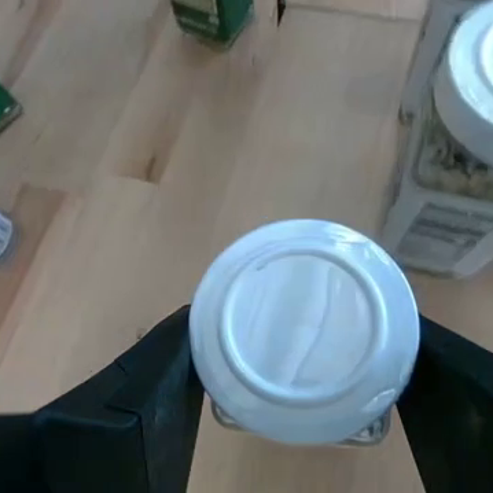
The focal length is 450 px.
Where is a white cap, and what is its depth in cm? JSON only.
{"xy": [305, 320], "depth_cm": 8.4}
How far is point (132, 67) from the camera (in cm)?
30.9
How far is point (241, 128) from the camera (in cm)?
28.3
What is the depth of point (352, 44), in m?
0.24
